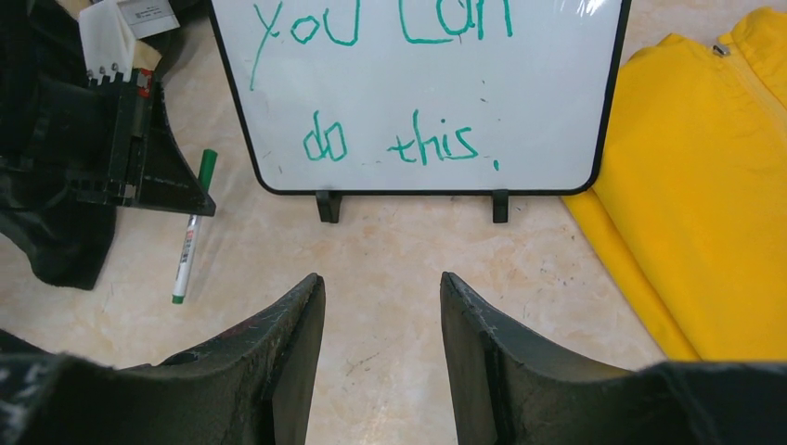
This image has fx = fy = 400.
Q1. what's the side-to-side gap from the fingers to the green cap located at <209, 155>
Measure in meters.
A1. Approximately 0.163 m left.

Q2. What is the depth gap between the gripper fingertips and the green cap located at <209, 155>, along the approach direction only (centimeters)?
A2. Still 20.2 cm.

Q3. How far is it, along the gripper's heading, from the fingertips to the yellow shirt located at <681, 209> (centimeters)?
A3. 12.7 cm or so.

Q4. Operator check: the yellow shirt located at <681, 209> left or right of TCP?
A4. Easy: right.

